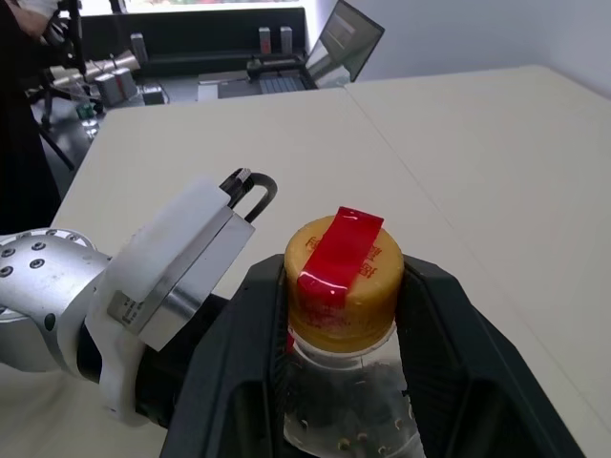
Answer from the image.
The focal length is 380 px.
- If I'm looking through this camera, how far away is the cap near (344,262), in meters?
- The cap near (344,262) lies at roughly 0.085 m from the camera.
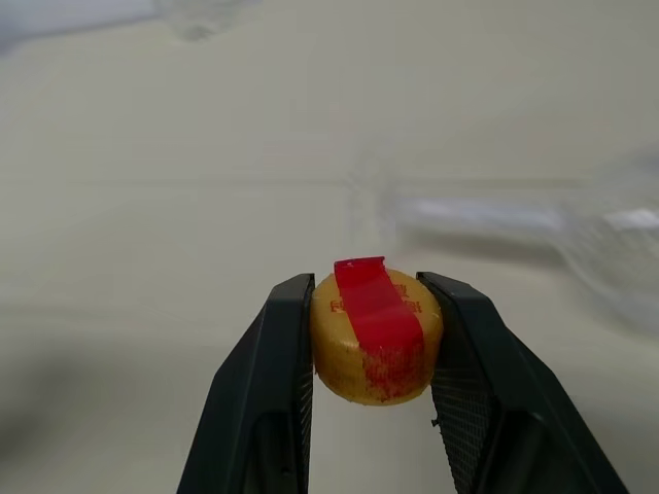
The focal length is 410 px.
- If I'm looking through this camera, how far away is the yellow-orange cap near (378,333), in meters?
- The yellow-orange cap near (378,333) lies at roughly 0.072 m from the camera.
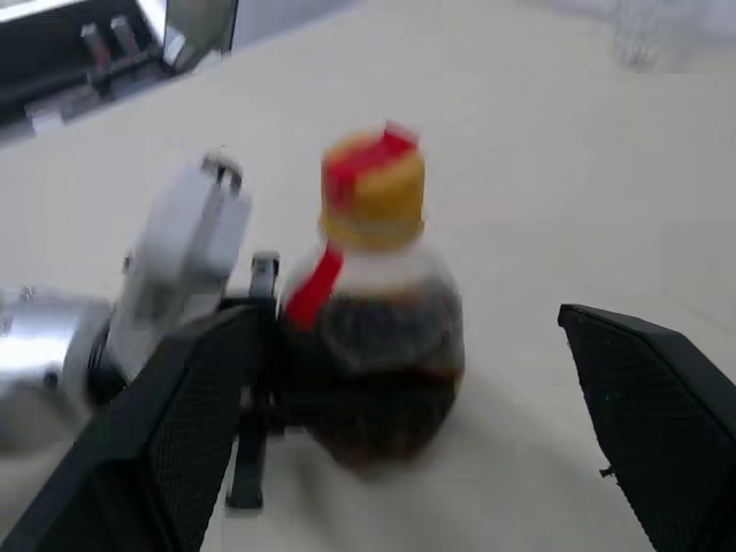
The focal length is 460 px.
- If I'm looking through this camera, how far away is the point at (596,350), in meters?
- The point at (596,350) lies at roughly 0.090 m from the camera.
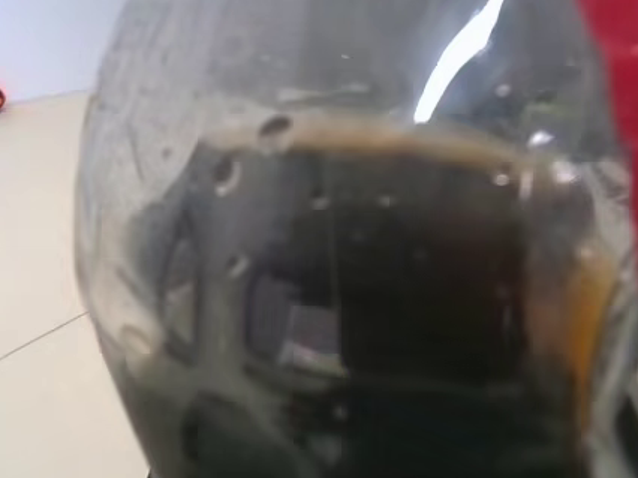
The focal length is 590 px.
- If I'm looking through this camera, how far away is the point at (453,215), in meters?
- The point at (453,215) lies at roughly 0.122 m from the camera.
